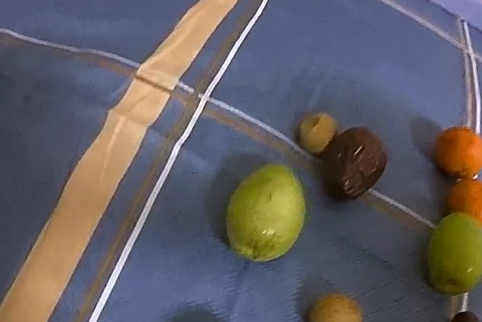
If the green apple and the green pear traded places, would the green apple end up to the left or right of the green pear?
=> left
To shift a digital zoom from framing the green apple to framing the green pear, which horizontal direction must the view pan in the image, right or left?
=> left
